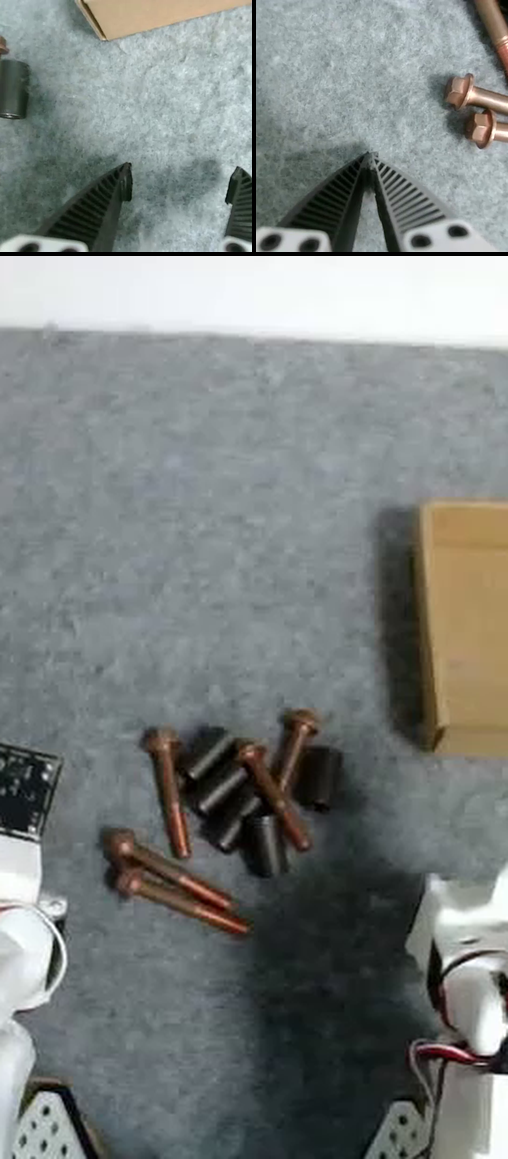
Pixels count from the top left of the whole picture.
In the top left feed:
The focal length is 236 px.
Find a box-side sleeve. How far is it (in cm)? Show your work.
Location: (11, 88)
Edges: (8, 118), (15, 60)
Span in pixels = √((15 - 8)² + (118 - 60)²) = 58 px
True span ≈ 3.5 cm
Depth = focal length · true span / span in pixels = 236 · 3.5 / 58 = 14.2 cm
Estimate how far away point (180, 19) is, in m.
0.142
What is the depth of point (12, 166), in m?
0.148
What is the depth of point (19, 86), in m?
0.145
